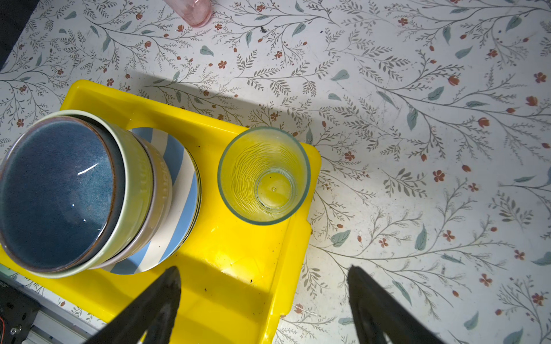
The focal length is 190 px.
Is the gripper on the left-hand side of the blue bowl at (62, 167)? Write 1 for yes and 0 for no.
0
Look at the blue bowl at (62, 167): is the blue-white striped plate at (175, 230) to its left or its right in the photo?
right
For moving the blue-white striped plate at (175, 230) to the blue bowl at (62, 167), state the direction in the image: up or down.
up
